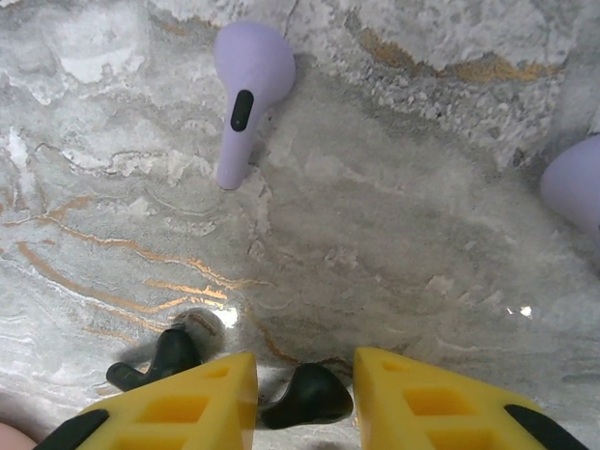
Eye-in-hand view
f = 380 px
- measured depth of the spot at (560, 110): 6.9 centimeters
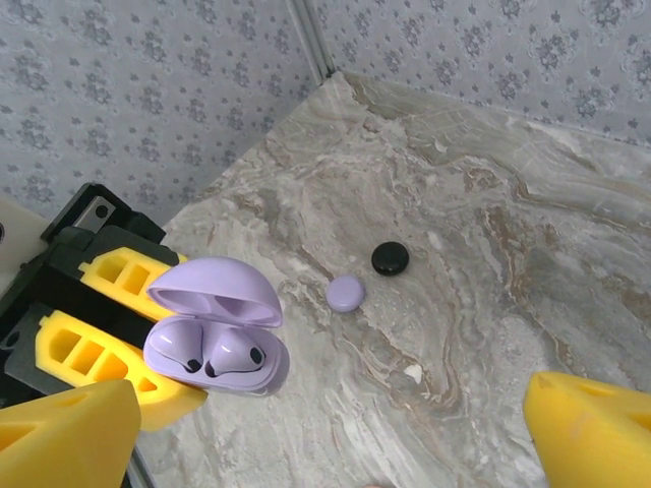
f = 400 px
- measured depth of the spot at (571, 95): 54.9 centimeters
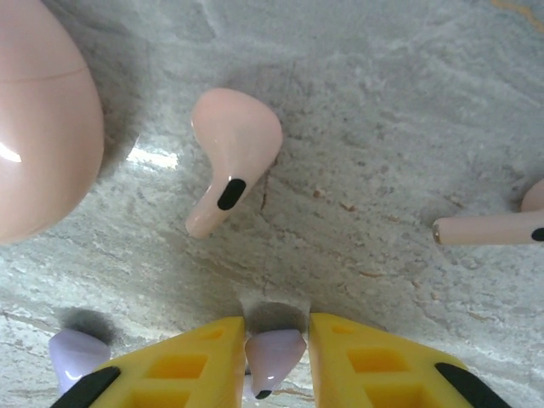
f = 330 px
- measured depth of the spot at (56, 263): 8.3 centimeters
